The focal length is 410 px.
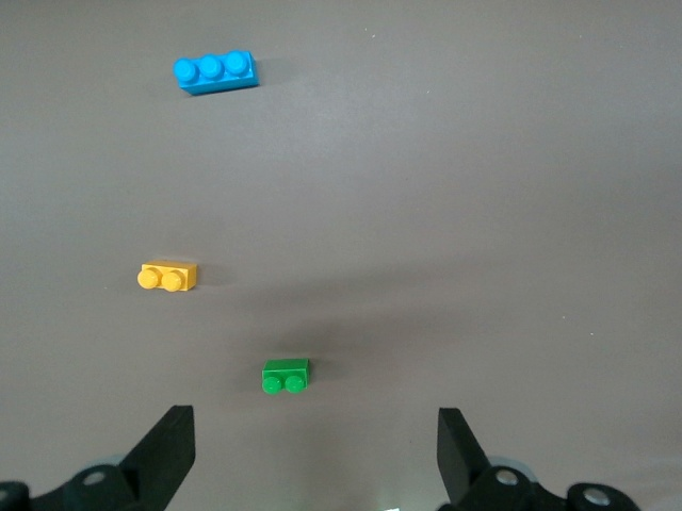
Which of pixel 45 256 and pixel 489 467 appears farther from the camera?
pixel 45 256

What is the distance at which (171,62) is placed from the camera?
1.784 feet

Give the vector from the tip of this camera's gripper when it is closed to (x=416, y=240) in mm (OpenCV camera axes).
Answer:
(113, -91, 425)

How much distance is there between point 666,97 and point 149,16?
2.290 feet

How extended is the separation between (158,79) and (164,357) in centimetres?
39.5

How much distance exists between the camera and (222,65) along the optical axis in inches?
19.98

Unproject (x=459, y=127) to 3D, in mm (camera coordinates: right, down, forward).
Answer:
(158, -182, 562)

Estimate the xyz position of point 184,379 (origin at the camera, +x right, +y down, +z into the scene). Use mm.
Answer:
(-243, 182, 626)

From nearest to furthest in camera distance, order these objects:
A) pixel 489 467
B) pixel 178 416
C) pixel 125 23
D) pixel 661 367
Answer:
pixel 489 467, pixel 178 416, pixel 125 23, pixel 661 367

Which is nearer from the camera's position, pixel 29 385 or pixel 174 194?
pixel 174 194

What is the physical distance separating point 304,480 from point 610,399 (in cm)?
49.8

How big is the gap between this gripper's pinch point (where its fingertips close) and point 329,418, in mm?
510

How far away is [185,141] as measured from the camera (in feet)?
1.846

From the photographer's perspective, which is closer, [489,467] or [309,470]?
[489,467]

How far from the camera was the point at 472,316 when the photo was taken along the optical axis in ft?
2.004

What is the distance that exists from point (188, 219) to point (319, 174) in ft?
0.644

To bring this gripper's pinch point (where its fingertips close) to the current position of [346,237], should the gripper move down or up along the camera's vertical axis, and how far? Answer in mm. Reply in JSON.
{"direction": "up", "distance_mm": 94}

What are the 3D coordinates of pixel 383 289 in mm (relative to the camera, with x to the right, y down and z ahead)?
(56, 42, 602)

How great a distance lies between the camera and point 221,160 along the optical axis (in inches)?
22.36

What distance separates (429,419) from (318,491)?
21.7 cm

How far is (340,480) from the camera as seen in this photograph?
660 millimetres

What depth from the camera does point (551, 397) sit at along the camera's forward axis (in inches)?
25.02

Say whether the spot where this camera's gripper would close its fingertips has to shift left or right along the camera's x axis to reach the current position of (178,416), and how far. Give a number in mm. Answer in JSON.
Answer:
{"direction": "left", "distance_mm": 46}

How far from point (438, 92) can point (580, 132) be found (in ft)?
0.671

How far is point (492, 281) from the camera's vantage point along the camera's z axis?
601mm

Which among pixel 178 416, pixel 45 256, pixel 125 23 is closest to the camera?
pixel 178 416

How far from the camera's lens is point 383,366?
2.048 ft
